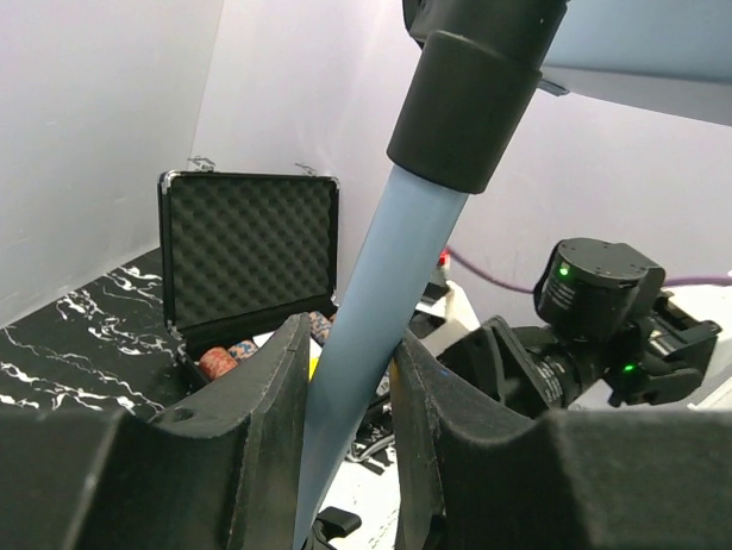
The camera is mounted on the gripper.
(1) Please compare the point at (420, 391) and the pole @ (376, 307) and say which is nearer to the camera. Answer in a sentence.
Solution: Between the point at (420, 391) and the pole @ (376, 307), the one that comes first in depth is the point at (420, 391).
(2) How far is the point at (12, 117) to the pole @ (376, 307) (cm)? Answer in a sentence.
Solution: Going straight from the point at (12, 117) to the pole @ (376, 307) covers 53.6 cm.
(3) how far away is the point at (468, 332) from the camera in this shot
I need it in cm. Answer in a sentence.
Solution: The point at (468, 332) is at a depth of 31.1 cm.
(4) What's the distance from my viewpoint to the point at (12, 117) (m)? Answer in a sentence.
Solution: Along the camera's viewing axis, the point at (12, 117) is 0.469 m out.
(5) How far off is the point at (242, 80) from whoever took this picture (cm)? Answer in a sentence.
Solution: The point at (242, 80) lies at roughly 74.4 cm from the camera.
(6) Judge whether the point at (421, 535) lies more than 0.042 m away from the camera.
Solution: yep
